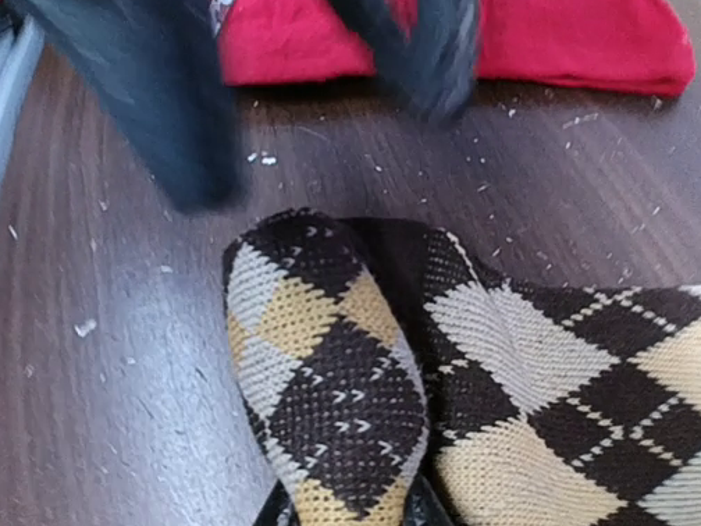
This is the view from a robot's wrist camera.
What is the depth value of the small roll @ [340, 383] in mm?
Roughly 79 millimetres from the viewpoint.
What is the depth value of the red sock @ [548, 35] in mm?
Roughly 174 millimetres from the viewpoint.
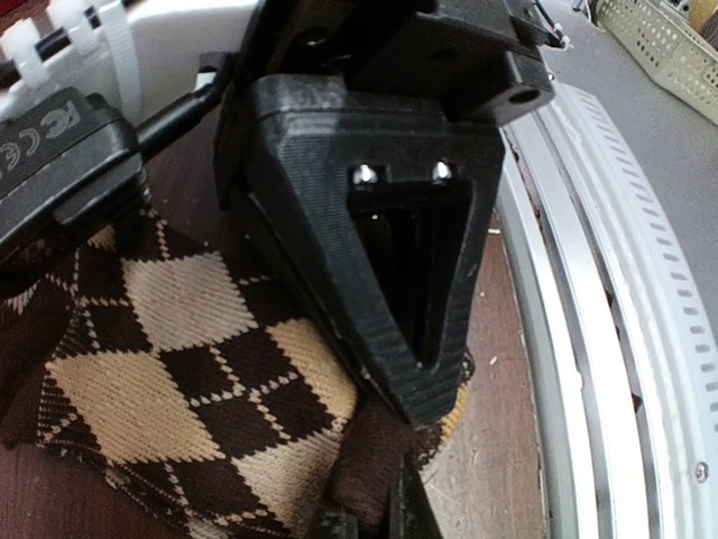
What is the depth value of the metal rail @ [595, 337] in mm?
Roughly 139 millimetres from the viewpoint.
What is the depth value of point [563, 504] in mm?
Roughly 105 millimetres from the viewpoint.
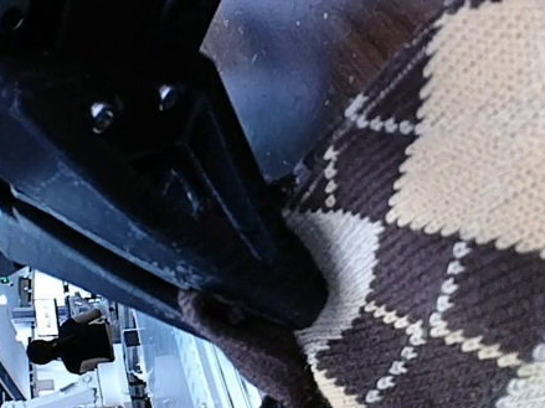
What is the depth value of the argyle sock @ [515, 201] in mm?
Roughly 50 millimetres from the viewpoint.
What is the depth value of point [392, 24] in mm?
Roughly 73 millimetres from the viewpoint.
